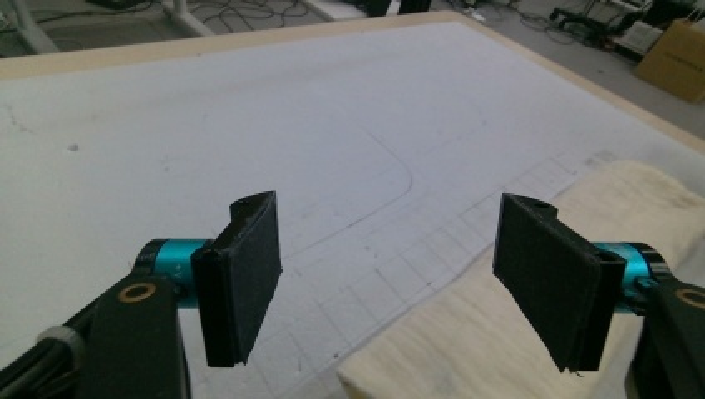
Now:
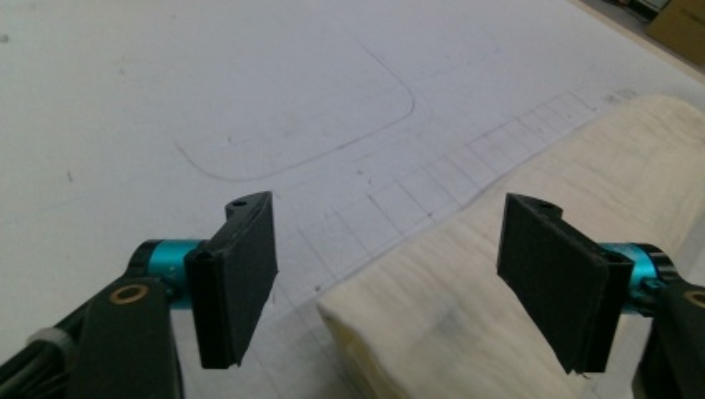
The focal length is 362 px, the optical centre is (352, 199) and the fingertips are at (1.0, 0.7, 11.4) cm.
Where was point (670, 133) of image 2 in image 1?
[641, 196]
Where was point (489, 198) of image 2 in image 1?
[478, 269]
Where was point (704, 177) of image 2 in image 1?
[672, 236]
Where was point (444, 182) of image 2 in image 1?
[441, 252]
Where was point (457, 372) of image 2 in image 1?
out of view
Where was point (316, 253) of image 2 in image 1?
[333, 324]
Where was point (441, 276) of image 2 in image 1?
[438, 344]
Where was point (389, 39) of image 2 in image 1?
[388, 120]
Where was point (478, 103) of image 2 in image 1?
[468, 176]
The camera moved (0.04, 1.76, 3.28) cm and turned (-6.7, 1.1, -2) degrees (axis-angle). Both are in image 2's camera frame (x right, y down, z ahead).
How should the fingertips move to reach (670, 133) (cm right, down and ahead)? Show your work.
In image 1: (641, 196)
Lens distortion: small
Without the rotation = (641, 196) rotated by (6.7, -1.1, 2) degrees = (632, 164)
Shift in x = 632 - 670 = -38 px
Pixels from centre = 632 - 352 = 280 px
Depth = (focal length · move right - pixels from centre · move ahead) / shift = (362 · 0.04 - 280 · 3.28) / (-38) = (14.48 - 918.4) / (-38) = -903.92 / (-38) = 23.8 cm
Right of the camera ≈ 21.1 cm
Down from the camera ≈ -4.4 cm
From the fingertips = (right, down, depth) - fingertips = (21.1, -4.4, 23.8) - (1.0, 0.7, 11.4) = (20.1, -5.1, 12.4) cm
Is that point where the fingertips would close? no
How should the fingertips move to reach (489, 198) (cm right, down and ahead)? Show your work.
In image 1: (478, 269)
Lens distortion: small
Without the rotation = (478, 269) rotated by (6.7, -1.1, 2) degrees = (467, 230)
Shift in y = 230 - 198 = 32 px
Pixels from centre = 230 - 199 = 31 px
Depth = (focal length · move down - pixels from centre · move ahead) / shift = (362 · 1.76 - 31 · 3.28) / 32 = (637.12 - 101.68) / 32 = 535.44 / 32 = 16.7 cm
Right of the camera = (x - centre x) · depth / focal length = (489 - 352) · 16.7 / 362 = 6.3 cm
Down from the camera = (y - centre y) · depth / focal length = (198 - 199) · 16.7 / 362 = 0.0 cm
From the fingertips = (right, down, depth) - fingertips = (6.3, 0.0, 16.7) - (1.0, 0.7, 11.4) = (5.3, -0.7, 5.3) cm
Is that point where the fingertips would close? no
